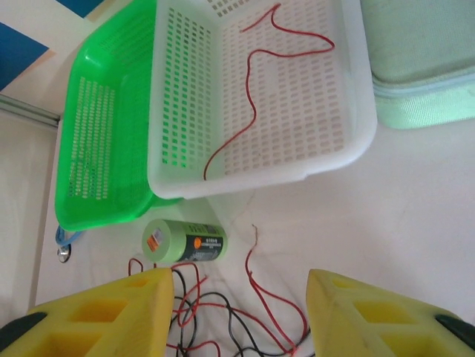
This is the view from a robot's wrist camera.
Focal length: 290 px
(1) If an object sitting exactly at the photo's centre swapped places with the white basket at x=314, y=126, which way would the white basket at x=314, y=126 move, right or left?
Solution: Left.
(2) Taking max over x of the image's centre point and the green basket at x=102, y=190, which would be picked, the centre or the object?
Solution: The centre.
